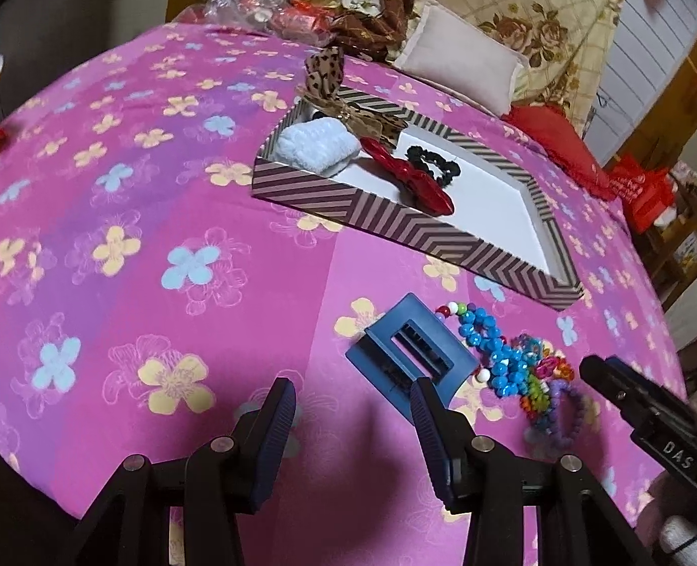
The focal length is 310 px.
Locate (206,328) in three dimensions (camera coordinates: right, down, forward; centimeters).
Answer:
(-8.2, 2.5, 16.3)

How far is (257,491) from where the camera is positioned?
0.197 ft

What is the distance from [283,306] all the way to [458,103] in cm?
66.8

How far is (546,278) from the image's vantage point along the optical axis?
243 mm

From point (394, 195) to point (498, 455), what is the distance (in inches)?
10.02

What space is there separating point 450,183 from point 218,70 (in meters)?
0.402

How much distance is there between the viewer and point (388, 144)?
1.053ft

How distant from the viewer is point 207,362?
15.2 centimetres

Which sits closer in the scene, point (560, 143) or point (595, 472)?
point (595, 472)

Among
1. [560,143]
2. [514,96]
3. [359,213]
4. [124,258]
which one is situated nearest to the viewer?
[124,258]

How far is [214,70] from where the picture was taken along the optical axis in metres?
0.375

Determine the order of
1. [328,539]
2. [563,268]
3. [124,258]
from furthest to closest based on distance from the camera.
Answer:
1. [563,268]
2. [124,258]
3. [328,539]

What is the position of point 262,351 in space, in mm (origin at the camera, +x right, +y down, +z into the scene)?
(-48, 38, 166)

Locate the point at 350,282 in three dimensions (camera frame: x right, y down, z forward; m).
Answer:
(0.001, 0.000, 0.212)

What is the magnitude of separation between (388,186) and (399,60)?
768 mm

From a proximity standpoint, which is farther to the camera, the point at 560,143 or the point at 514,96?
the point at 514,96

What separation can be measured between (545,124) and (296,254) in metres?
0.927

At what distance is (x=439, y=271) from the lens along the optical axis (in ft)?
0.808

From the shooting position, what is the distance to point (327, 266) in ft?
0.704

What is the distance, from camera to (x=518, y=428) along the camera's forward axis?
183mm

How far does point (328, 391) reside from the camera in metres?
0.164

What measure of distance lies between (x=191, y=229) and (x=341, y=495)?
0.637 ft

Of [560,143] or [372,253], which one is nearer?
[372,253]
